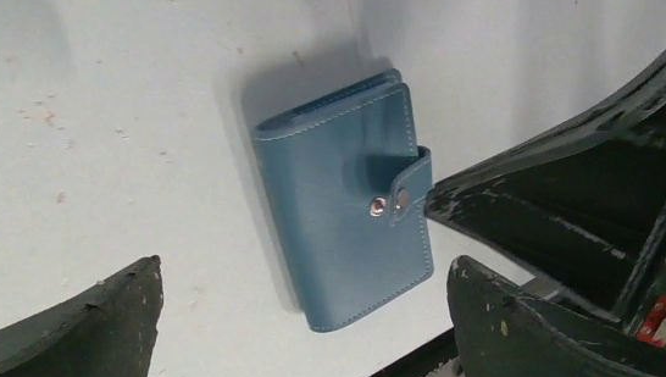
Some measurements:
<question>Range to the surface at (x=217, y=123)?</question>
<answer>Roughly 0.210 m</answer>
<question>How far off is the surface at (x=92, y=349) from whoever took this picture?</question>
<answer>Roughly 0.099 m</answer>
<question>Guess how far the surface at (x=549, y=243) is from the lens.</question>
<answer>Roughly 0.190 m</answer>
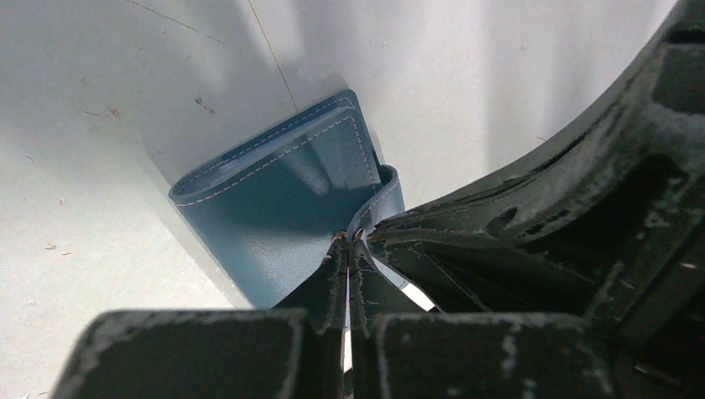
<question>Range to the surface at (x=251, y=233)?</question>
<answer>Roughly 0.130 m</answer>
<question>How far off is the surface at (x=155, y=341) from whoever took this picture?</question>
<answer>Roughly 0.033 m</answer>
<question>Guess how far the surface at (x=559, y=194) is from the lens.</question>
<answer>Roughly 0.063 m</answer>
